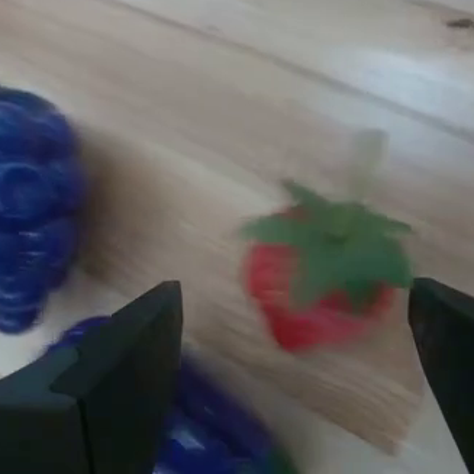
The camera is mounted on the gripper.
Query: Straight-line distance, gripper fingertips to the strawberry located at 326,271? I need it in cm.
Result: From the fingertips, the distance to the strawberry located at 326,271 comes to 0.9 cm.
